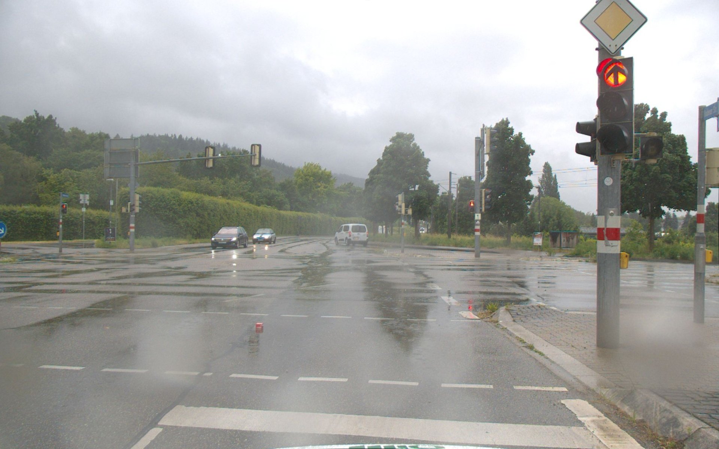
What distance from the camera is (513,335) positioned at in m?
8.43

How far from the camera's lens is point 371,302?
12.0 m

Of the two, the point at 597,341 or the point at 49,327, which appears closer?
the point at 597,341

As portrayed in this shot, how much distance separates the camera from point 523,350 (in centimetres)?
739

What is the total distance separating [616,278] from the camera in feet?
61.7

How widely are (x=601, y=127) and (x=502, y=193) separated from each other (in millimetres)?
39652

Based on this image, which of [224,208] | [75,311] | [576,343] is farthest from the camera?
[224,208]

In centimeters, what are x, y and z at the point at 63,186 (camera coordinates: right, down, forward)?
(-3895, -425, 7800)

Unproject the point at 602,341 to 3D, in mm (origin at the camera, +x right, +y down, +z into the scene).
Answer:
(2960, 1442, 7558)

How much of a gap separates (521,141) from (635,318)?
117 feet

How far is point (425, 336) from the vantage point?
828 centimetres

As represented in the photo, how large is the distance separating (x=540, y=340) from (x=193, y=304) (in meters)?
6.76

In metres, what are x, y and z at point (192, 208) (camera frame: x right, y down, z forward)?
(-14.85, -1.01, 51.86)

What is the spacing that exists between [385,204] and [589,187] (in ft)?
153

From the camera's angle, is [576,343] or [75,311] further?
[75,311]

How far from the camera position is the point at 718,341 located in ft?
26.5

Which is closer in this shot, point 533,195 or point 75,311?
point 75,311

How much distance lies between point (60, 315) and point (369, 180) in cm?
5509

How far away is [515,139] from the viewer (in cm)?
4398

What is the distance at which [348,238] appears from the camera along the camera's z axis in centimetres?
5060

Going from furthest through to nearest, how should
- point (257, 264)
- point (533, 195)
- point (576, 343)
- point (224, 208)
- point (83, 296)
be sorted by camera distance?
point (224, 208) → point (533, 195) → point (257, 264) → point (83, 296) → point (576, 343)

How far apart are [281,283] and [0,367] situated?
31.0 ft

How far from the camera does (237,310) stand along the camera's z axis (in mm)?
10596
